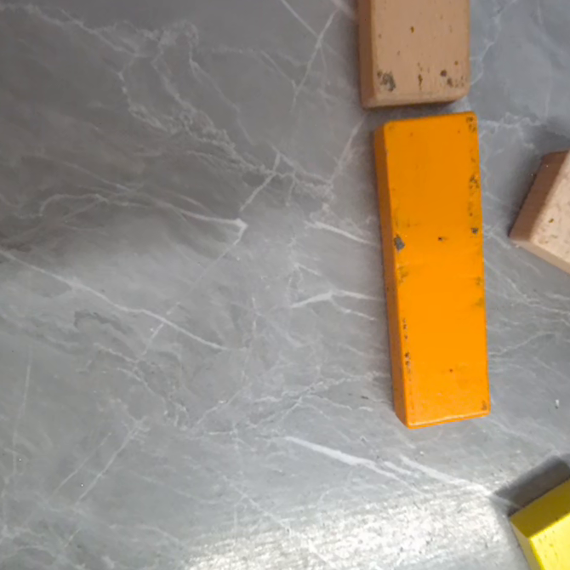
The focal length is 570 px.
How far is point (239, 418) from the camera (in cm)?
18.5
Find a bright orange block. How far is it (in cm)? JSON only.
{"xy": [424, 150], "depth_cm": 16.4}
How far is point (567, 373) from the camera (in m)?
0.20
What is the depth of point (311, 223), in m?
0.18
